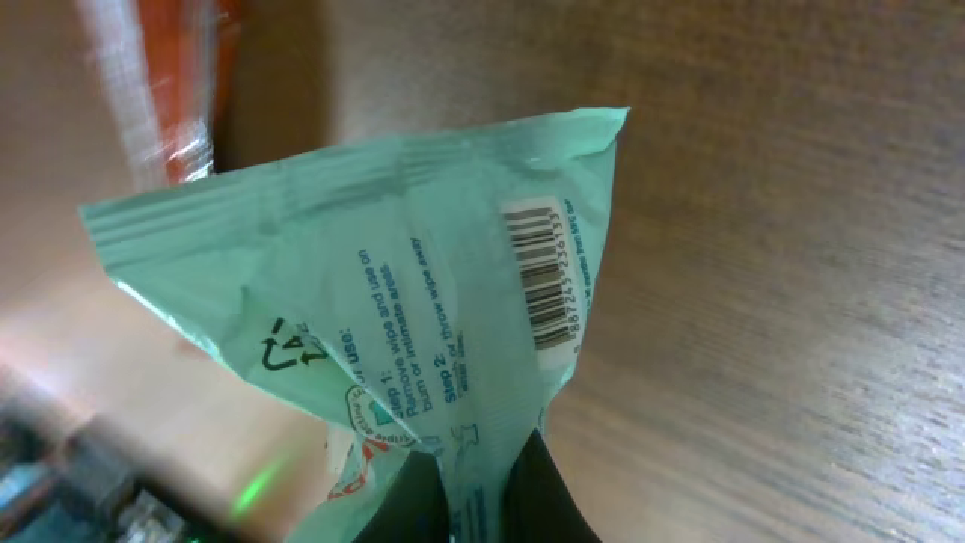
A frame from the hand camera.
Query: My fingers vs the teal packet: how far apart, left to right in centimetres?
Result: left 1.7 cm
Query: i need the depth for the teal packet
Use centimetres.
Result: 7.9 cm
Query: Please tell me how far I should go up or down in the gripper's frame to center on the teal packet. Use centimetres.
Result: up 3.8 cm
